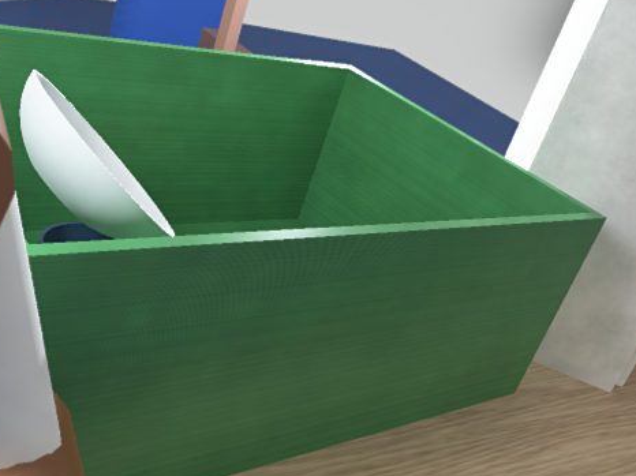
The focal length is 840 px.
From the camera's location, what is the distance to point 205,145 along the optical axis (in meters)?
0.989

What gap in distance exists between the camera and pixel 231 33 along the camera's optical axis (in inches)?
84.81

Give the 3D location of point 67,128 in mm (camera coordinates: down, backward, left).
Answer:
(-81, -623, 186)

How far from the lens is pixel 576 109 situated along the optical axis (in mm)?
901

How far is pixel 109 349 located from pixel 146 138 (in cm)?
46.3

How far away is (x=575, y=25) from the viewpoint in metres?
1.076

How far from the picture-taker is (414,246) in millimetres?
656

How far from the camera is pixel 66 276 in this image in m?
0.459

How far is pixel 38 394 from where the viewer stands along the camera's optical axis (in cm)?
39.4

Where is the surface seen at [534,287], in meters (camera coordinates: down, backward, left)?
(0.048, -0.821, -0.209)

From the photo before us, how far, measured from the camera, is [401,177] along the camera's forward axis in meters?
1.017

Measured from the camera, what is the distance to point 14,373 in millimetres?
375

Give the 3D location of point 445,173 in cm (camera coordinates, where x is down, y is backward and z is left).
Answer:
(-7.3, -96.9, -14.5)
